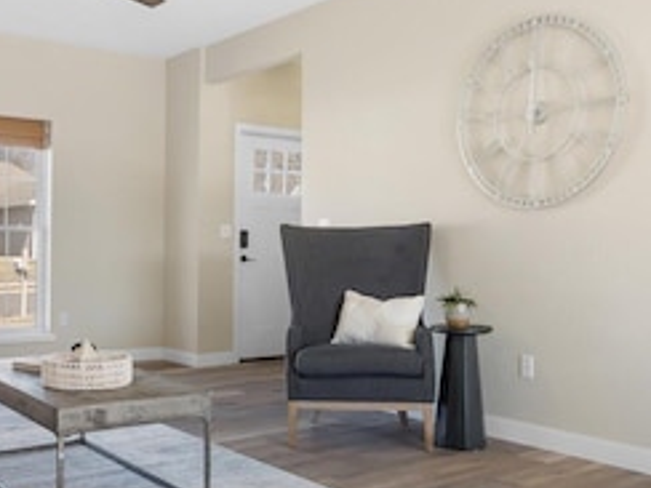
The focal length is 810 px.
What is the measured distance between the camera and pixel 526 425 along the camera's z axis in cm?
420

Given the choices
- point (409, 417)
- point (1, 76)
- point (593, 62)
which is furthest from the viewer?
point (1, 76)

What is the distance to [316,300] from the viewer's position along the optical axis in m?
4.60

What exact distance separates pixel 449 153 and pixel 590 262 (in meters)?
1.03

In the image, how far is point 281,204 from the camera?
719cm

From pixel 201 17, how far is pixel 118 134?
1473 millimetres

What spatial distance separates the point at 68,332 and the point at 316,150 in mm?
2626

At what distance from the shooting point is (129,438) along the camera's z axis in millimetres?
4026

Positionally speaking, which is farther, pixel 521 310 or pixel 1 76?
pixel 1 76

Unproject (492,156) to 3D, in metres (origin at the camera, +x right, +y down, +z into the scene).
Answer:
(0.86, -0.47, 4.35)

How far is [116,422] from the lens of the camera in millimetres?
2699

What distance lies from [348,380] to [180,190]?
10.9 ft

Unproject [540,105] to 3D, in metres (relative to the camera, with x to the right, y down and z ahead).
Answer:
(1.05, -0.69, 4.13)

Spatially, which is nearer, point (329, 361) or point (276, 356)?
point (329, 361)

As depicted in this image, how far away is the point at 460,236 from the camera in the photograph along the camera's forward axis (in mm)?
4531

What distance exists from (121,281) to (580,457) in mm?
4105

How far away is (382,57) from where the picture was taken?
498cm

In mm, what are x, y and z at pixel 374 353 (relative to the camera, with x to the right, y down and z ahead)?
(227, 539, 4045)

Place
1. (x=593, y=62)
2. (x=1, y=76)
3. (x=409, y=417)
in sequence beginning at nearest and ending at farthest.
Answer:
(x=593, y=62) < (x=409, y=417) < (x=1, y=76)

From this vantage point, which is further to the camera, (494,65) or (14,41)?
(14,41)

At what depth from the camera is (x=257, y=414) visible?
474cm

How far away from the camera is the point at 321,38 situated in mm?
5447

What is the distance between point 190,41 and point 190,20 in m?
0.60
